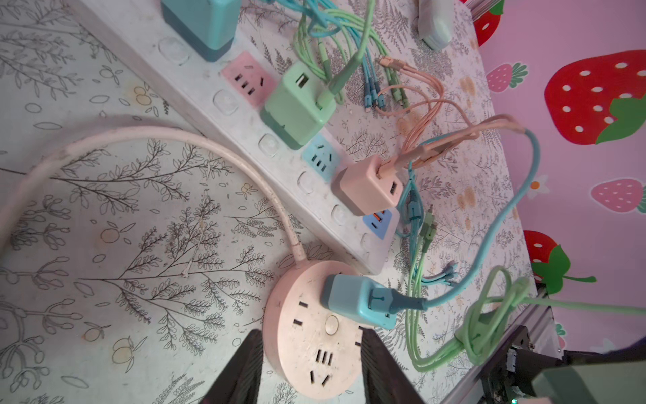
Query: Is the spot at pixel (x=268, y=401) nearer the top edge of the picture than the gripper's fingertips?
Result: No.
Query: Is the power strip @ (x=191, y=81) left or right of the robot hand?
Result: From what I can see, left.
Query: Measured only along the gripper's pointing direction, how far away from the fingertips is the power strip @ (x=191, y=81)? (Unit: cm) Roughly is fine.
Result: 12 cm ahead.
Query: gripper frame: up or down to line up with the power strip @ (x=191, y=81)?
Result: You'd move up.
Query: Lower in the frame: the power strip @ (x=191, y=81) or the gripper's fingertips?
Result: In the frame, the gripper's fingertips appear lower than the power strip @ (x=191, y=81).
